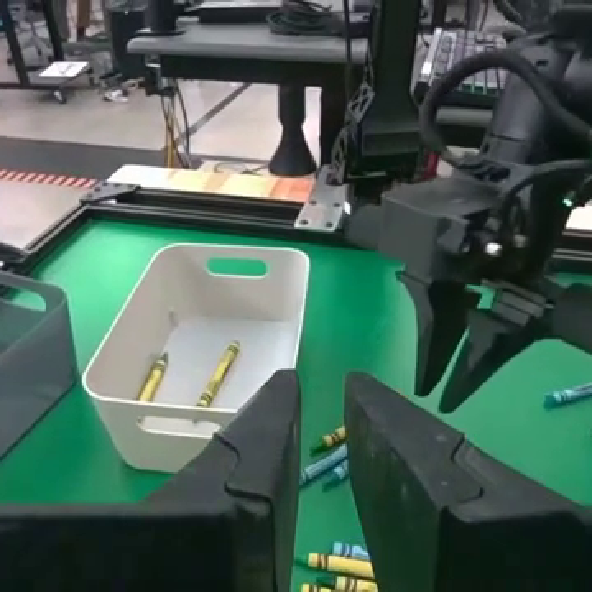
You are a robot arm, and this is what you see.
The lateral offset of the yellow-olive crayon at pixel x=231, y=352 from the gripper fingertips is 0.050 meters left.
The depth of the yellow-olive crayon at pixel x=231, y=352 is 0.472 meters.
